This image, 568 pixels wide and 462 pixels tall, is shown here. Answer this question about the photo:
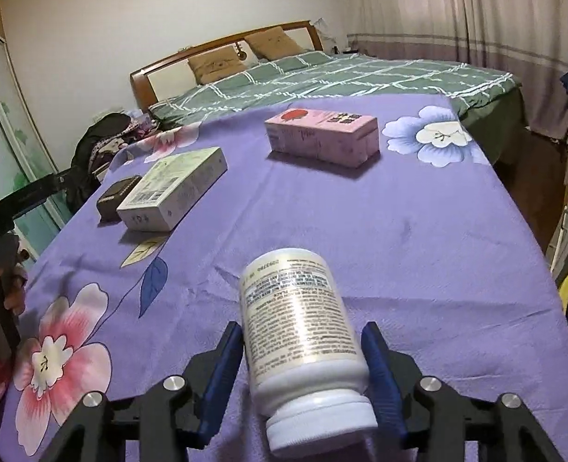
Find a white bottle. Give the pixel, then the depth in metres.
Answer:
(306,354), 0.085 metres

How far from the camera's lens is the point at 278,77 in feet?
6.500

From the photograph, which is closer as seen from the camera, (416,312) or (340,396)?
(340,396)

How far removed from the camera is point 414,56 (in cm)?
237.7

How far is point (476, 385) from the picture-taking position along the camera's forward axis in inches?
3.57

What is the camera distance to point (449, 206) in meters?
0.185

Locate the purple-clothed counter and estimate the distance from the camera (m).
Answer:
(420,243), 0.166 m

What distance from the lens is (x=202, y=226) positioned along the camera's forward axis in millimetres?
246

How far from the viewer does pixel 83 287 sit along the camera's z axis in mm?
229

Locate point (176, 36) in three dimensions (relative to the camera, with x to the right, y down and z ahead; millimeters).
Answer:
(-935, -1684, 1898)

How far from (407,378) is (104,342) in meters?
0.202

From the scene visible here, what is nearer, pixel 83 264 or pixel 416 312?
pixel 416 312

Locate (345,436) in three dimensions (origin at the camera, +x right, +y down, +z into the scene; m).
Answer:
(0.018, 0.061, 0.068)

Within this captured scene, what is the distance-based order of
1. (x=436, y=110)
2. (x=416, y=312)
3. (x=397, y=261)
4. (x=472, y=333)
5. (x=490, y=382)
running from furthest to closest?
(x=436, y=110) > (x=397, y=261) > (x=416, y=312) > (x=472, y=333) > (x=490, y=382)

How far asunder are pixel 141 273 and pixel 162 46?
2480 millimetres

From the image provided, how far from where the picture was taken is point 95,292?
0.714 feet

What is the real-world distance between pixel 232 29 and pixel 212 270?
2.762 m

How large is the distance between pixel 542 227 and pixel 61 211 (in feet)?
9.693

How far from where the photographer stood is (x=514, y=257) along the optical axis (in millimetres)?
132
